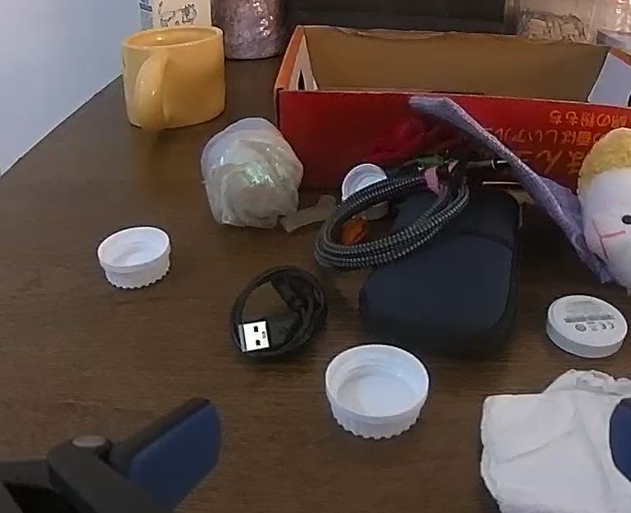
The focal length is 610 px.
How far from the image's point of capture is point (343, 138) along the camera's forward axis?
40.0cm

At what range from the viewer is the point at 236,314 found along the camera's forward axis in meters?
0.282

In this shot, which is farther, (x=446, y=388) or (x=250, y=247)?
(x=250, y=247)

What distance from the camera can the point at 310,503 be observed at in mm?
212

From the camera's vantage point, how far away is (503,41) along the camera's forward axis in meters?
0.574

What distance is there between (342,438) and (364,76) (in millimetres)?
445

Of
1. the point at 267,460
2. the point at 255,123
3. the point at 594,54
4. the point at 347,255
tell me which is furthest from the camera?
the point at 594,54

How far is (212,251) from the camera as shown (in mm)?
359

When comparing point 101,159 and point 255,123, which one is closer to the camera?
point 255,123

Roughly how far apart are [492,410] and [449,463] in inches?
1.12

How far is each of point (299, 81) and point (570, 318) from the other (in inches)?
12.55

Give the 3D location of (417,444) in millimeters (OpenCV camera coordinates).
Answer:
(39, 75, 233)

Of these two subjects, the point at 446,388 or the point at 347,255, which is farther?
the point at 347,255

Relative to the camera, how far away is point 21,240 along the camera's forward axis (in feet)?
1.234

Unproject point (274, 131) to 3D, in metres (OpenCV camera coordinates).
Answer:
(-0.026, -0.075, 0.367)

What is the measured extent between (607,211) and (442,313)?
116 mm

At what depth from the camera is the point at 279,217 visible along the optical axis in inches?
14.54

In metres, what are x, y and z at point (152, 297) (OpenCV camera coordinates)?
(-0.088, 0.022, 0.321)

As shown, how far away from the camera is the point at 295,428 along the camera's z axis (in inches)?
9.60

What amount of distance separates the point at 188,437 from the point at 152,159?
391 mm

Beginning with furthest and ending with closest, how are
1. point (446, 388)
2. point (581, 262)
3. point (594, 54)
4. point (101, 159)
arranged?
point (594, 54) → point (101, 159) → point (581, 262) → point (446, 388)

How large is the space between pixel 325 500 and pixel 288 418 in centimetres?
4.5

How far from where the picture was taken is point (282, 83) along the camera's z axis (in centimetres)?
40.8
